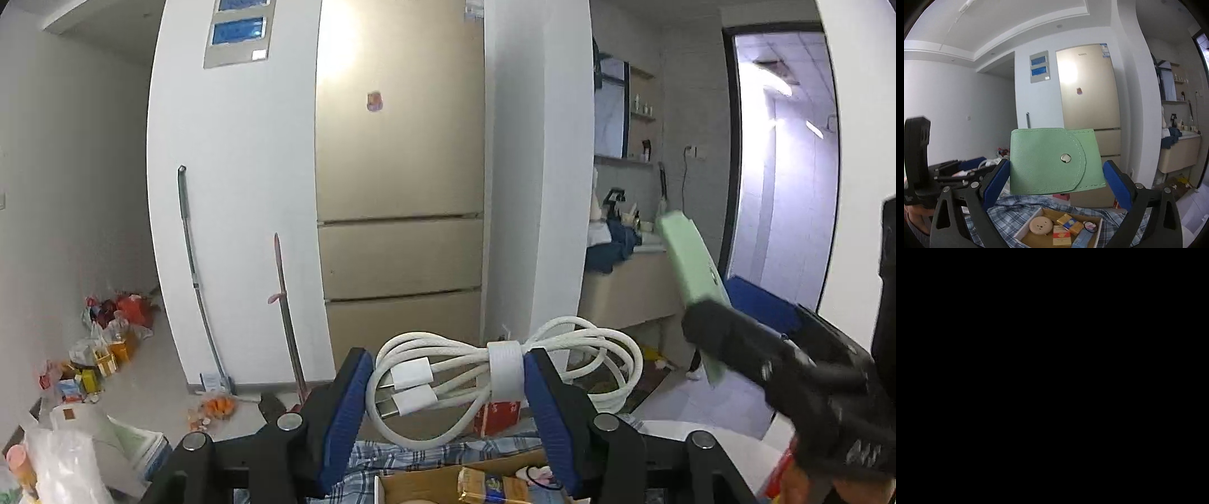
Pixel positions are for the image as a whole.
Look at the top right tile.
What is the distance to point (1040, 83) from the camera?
1.695 metres

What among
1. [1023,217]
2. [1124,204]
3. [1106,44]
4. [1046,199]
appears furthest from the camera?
[1106,44]

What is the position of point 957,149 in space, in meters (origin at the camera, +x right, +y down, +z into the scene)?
(-2.073, 0.465, 1.776)

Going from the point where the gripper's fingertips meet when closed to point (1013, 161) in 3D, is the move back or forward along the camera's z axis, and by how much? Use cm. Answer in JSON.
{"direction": "back", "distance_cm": 1.9}

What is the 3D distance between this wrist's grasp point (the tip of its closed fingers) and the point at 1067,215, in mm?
344

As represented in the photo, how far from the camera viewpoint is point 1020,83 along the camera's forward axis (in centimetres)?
180.7

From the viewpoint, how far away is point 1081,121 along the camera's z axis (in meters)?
1.043

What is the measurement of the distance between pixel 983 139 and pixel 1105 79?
111.20 inches

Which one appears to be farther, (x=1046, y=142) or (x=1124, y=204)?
(x=1046, y=142)

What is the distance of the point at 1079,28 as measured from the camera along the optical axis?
52.82 inches

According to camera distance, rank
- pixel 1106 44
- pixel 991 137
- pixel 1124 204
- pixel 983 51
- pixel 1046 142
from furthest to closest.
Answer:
pixel 991 137, pixel 983 51, pixel 1106 44, pixel 1046 142, pixel 1124 204

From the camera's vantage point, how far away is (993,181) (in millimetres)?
73

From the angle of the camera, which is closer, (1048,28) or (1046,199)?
(1046,199)

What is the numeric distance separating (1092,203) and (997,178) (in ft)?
4.678

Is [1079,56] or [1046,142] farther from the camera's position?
[1079,56]

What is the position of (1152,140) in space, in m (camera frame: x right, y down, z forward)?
(0.979, 0.126, 0.884)

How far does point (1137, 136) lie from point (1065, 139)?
52.85 inches

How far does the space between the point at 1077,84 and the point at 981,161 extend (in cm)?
99.9

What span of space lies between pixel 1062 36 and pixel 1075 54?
90.4cm

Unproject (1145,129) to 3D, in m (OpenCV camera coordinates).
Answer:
(0.875, 0.017, 0.908)

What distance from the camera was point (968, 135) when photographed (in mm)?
2091

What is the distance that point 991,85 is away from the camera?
2.696 m

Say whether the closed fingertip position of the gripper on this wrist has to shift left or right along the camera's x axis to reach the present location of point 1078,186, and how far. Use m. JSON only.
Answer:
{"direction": "right", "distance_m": 0.021}

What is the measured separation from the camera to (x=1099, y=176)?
0.105m

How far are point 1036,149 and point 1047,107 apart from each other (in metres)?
1.617

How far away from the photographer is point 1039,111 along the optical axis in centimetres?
175.7

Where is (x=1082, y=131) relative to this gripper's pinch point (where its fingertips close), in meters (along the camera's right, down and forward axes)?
(0.030, -0.032, 0.005)
